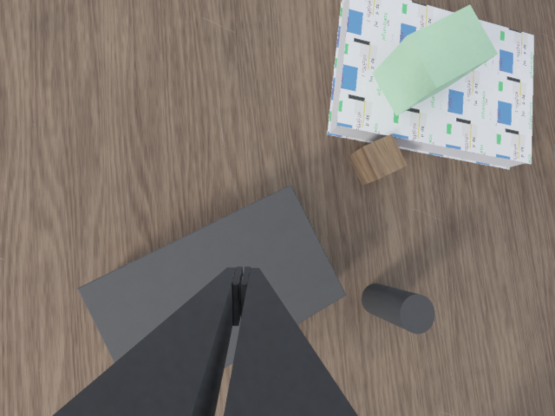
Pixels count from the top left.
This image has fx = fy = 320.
Input: Between the box located at (x=202, y=256) and the block located at (x=377, y=159), how far is it in cm?
Output: Around 16.6 cm.
Input: depth of the book located at (x=451, y=115)
[cm]
Output: Somewhere near 30.3 cm.
Input: what depth is the box located at (x=202, y=256) at
[cm]
Output: Maybe 22.7 cm.
Input: Please estimate how far the book located at (x=451, y=115) lies from the cylinder located at (x=399, y=307). [cm]
Output: Approximately 18.9 cm.
Input: is the cylinder located at (x=399, y=307) more distant from the lens than the spot at (x=194, y=225)
Output: no
Input: How far is the spot at (x=52, y=48) from me, looking through this camera in cm?
Output: 26.5 cm, roughly.
Input: Could you check which is nearer to the camera, the spot at (x=523, y=359) or the spot at (x=132, y=147)?
Output: The spot at (x=132, y=147) is nearer the lens.
Input: Estimate the distance between the camera and the block located at (x=377, y=159). [cm]
Output: It's 27.6 cm away.
